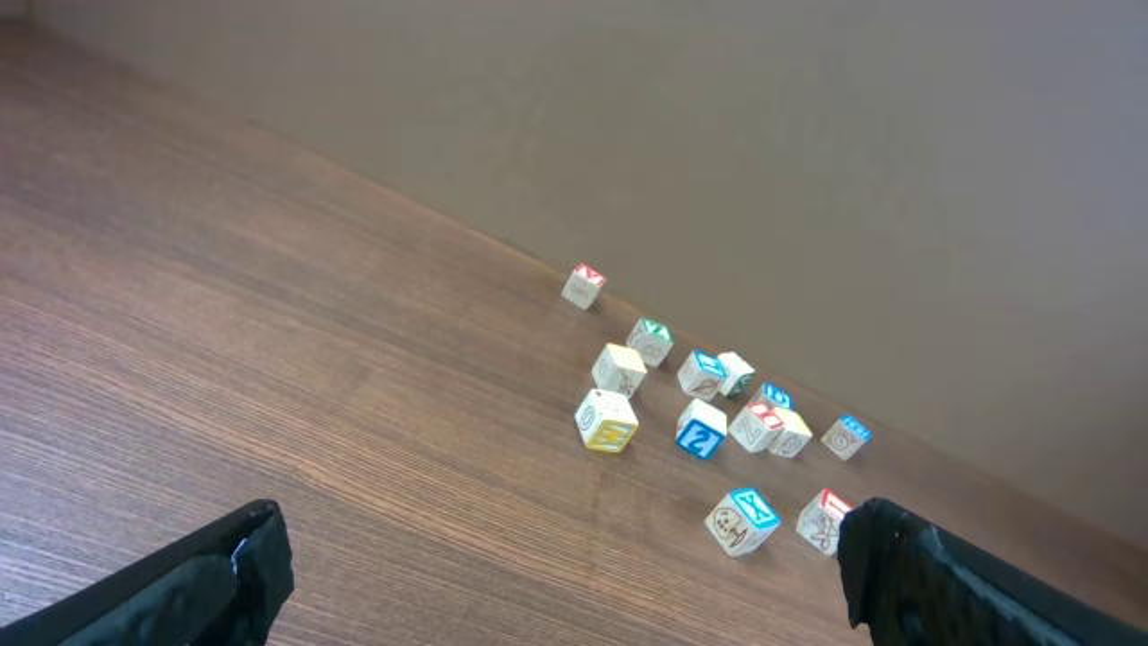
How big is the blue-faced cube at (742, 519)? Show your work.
Physical span ≈ 4.2 cm
Endpoints: (719, 543), (764, 498)
Apparent span = √((764 − 719)² + (543 − 498)²) = 64 px
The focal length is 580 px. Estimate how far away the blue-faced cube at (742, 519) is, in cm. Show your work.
Depth = focal length × physical span ÷ apparent span = 580 × 4.2 ÷ 64 = 38.1 cm
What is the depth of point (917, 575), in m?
0.080
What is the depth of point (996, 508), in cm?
64.4
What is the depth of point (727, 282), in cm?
62.9
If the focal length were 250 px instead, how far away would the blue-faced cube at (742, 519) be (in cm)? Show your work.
Depth = focal length × physical span ÷ apparent span = 250 × 4.2 ÷ 64 = 16.4 cm
